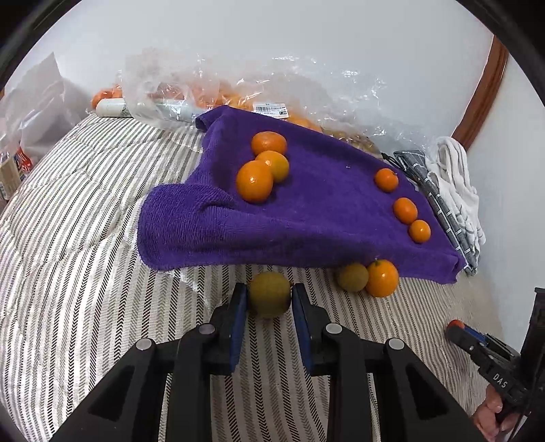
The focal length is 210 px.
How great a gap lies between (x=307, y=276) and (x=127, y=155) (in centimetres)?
21.5

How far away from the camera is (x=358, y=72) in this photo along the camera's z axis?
0.954ft

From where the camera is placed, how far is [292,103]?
0.312m

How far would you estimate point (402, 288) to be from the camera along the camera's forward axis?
0.596 ft

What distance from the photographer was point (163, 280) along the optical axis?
11.5 centimetres

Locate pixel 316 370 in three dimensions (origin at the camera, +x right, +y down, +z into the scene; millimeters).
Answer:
(18, 51, 65)

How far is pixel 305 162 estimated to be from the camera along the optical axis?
0.262 metres

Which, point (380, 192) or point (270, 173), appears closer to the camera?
point (270, 173)

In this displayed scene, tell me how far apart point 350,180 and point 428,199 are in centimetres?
23.8

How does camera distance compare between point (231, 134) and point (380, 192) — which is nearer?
point (231, 134)

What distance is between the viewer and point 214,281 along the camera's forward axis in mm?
127

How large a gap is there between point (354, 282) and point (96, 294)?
176 mm

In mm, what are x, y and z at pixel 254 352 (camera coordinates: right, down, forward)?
(-9, 66, 106)

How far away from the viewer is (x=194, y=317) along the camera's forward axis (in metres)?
0.108

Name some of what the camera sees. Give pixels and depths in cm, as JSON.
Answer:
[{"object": "green-yellow fruit", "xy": [353, 276], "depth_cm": 14.4}, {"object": "yellow-green fruit", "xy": [268, 294], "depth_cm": 11.3}, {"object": "orange", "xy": [382, 278], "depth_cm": 14.4}, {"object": "purple towel", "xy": [317, 218], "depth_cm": 19.4}]

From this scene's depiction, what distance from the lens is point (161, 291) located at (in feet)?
0.361

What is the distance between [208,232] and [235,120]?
19.0 cm

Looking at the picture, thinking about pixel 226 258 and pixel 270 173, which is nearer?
pixel 226 258
